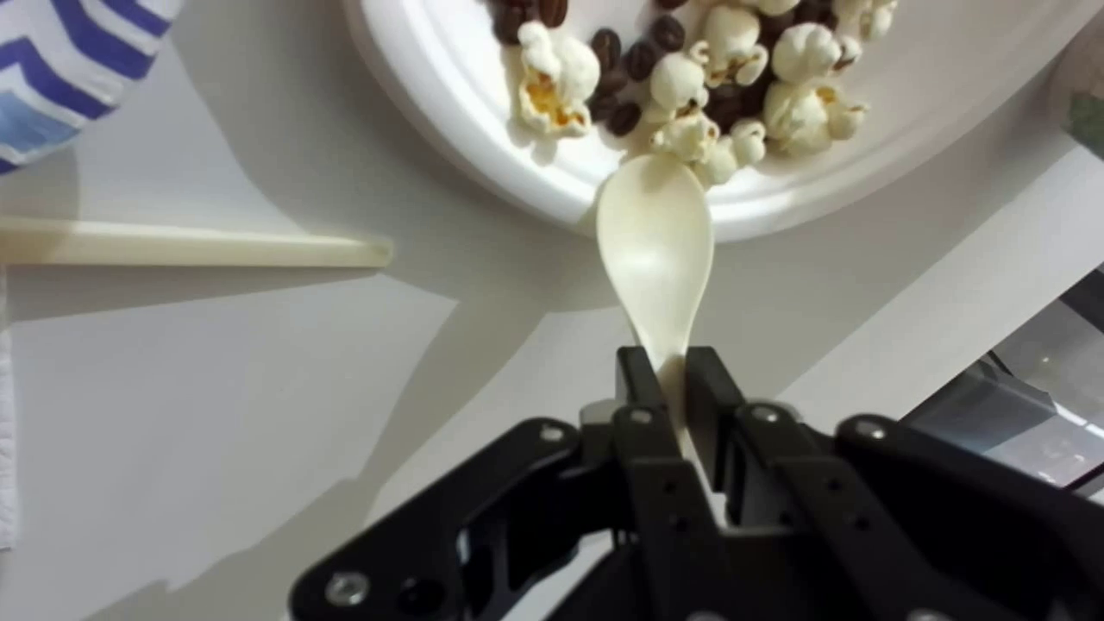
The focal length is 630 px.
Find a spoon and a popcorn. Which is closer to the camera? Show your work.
Spoon: at (653, 208), depth ~ 18.4 cm
Popcorn: at (557, 87), depth ~ 16.3 cm
Depths: 16.3 < 18.4
Closer: popcorn
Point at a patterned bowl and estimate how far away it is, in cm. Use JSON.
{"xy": [78, 44], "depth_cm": 10.5}
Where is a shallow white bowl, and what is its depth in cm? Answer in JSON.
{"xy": [968, 48], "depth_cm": 20.1}
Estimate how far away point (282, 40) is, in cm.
14.5
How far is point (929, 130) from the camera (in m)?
0.202
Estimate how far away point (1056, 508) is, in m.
0.098
